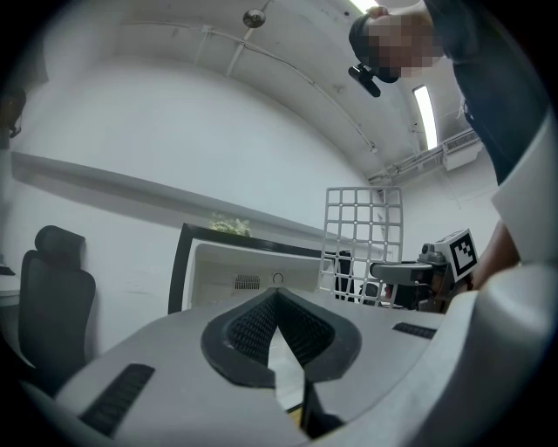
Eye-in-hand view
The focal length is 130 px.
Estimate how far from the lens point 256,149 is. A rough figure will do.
92 cm
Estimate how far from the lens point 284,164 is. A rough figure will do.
104 cm
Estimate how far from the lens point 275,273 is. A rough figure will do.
50 cm
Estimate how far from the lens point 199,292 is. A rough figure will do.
33 cm
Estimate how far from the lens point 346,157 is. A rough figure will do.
212 cm
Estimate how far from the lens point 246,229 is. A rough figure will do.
46 cm
